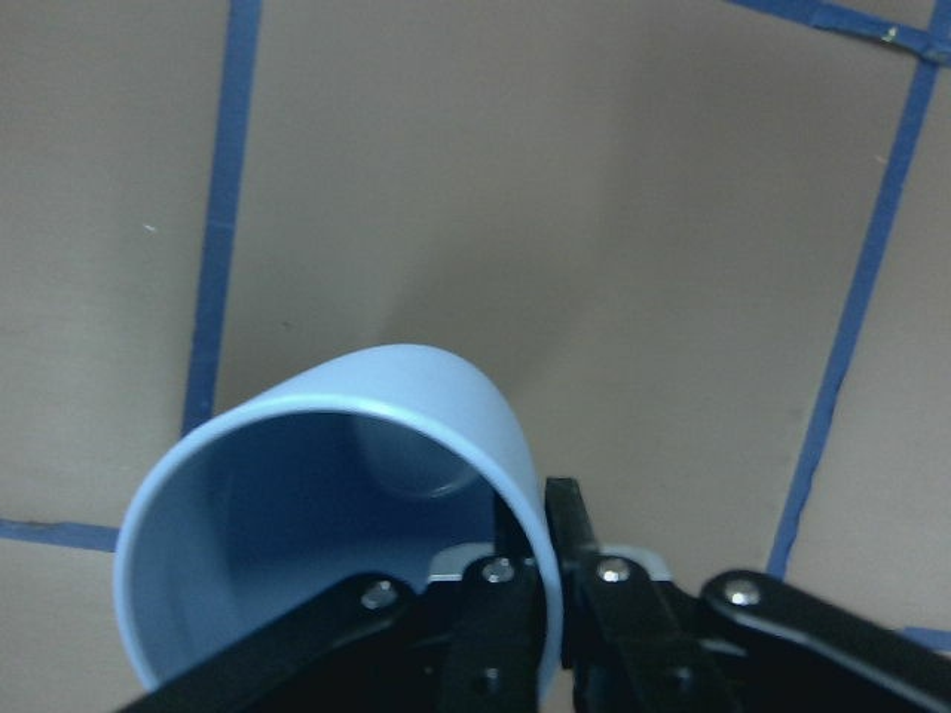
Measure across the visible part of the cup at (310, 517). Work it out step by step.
True span: about 7.3 cm
Opposite edges: (125, 515), (545, 521)
Span in the image = sqrt((545 - 125)^2 + (521 - 515)^2) = 420 px
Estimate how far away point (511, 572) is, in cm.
11.7
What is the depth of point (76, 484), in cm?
24.8
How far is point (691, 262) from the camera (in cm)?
26.1
